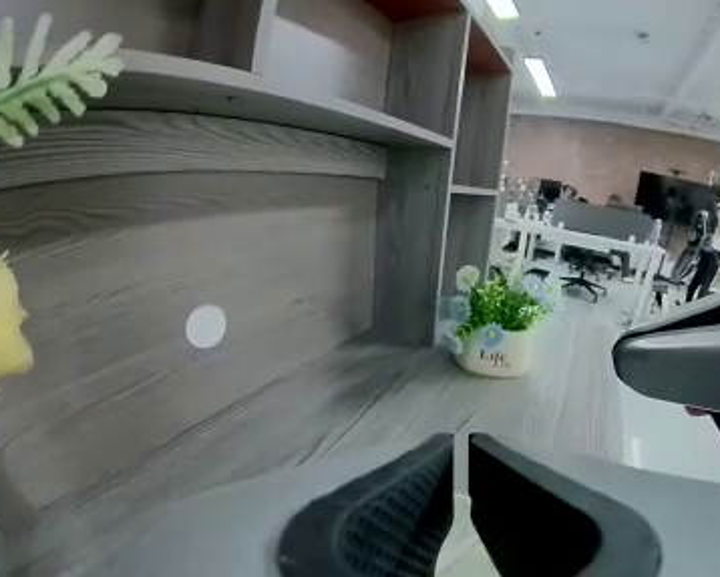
The photo places pixel (288, 340) at a depth of 43.8 centimetres.
Measured from the camera, pixel (604, 129) is 327.1 centimetres away.
The range from the camera to pixel (626, 232) is 175.9 centimetres.
The estimated depth of pixel (529, 183) from the camera is 240.6 centimetres.
Of pixel (218, 220) and pixel (453, 360), the one in front from the camera's view is pixel (218, 220).
Pixel (350, 378) appears at a camera distance of 43.1 centimetres.
A string stretched from pixel (453, 360) to pixel (350, 378) would measure 16.3 centimetres.
Between pixel (626, 232) and pixel (218, 220), the distance is 265.4 centimetres.
